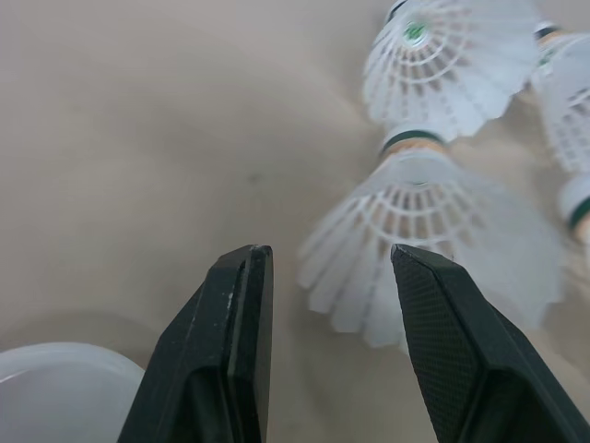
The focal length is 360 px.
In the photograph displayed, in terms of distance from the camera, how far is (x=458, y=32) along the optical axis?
6.18 inches

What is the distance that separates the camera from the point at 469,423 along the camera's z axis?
62 mm

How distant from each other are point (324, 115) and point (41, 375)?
0.127m

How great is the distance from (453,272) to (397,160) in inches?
2.64

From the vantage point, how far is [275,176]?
130 millimetres

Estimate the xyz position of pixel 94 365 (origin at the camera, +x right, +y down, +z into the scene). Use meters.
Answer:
(-0.049, 0.035, 0.087)

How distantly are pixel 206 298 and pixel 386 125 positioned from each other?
12.1 cm

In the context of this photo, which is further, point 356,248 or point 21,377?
point 356,248

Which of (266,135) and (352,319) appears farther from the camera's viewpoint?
(266,135)

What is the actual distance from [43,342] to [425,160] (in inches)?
5.14

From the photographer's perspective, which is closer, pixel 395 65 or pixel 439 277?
pixel 439 277

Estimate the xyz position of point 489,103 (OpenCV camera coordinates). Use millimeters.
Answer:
(83, -51, 155)

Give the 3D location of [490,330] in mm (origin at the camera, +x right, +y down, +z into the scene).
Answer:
(34, 19, 62)

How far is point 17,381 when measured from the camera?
3.31 inches

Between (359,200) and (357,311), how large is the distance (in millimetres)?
40

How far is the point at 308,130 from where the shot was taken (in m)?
0.145

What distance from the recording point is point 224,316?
0.063 metres

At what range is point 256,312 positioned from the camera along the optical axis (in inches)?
2.69

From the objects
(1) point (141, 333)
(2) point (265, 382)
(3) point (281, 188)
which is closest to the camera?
(2) point (265, 382)

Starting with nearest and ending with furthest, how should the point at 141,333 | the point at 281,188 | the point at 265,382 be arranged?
the point at 265,382 < the point at 141,333 < the point at 281,188

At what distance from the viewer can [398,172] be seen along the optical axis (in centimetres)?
13.3

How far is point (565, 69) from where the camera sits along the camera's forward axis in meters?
0.170

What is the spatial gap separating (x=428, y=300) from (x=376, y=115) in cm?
10.6
